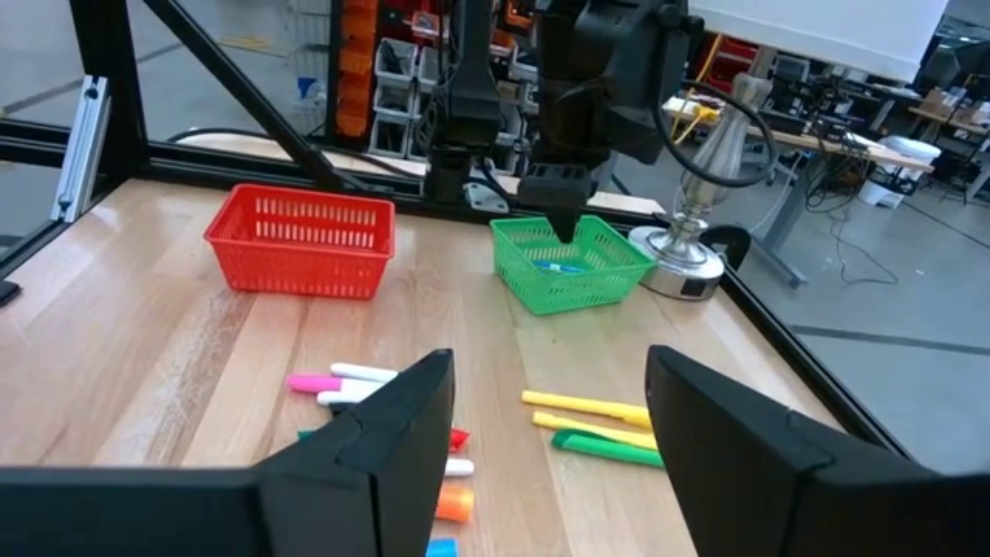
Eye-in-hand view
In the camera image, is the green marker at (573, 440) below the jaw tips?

Yes.

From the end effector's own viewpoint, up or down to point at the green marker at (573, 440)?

It has to go down to point at the green marker at (573, 440).

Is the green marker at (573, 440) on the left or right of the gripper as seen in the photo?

The green marker at (573, 440)? right.

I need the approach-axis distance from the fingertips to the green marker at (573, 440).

8.0 inches or so.

